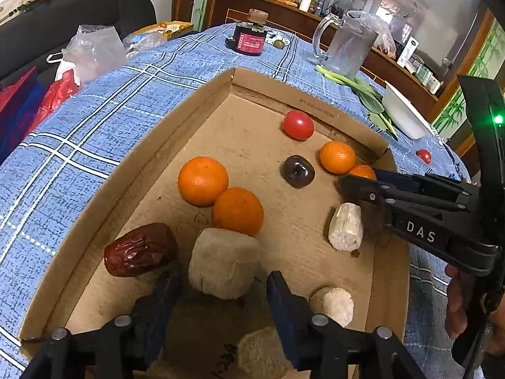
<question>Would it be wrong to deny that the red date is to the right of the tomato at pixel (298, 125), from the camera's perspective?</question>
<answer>No</answer>
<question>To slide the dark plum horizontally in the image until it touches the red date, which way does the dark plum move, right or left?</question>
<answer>Left</answer>
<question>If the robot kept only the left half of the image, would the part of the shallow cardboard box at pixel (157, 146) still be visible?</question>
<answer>Yes</answer>
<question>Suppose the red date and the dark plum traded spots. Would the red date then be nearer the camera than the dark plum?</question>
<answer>No</answer>
